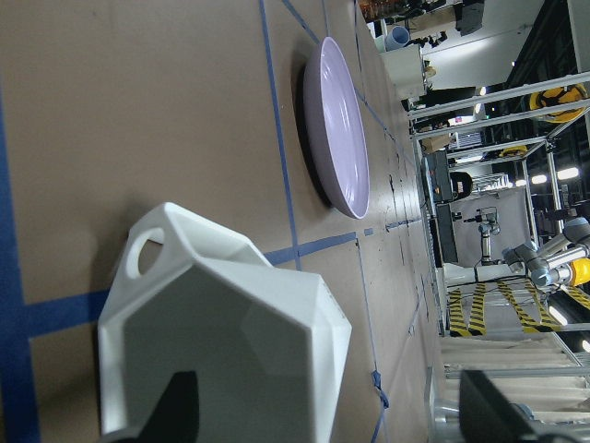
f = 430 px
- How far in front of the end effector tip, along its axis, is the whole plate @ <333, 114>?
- 14 in along the approach axis.
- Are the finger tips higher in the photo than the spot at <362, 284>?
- No.
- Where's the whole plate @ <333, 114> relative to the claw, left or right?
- Confirmed: right.
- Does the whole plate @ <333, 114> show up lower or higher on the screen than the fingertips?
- The whole plate @ <333, 114> is higher in the image.
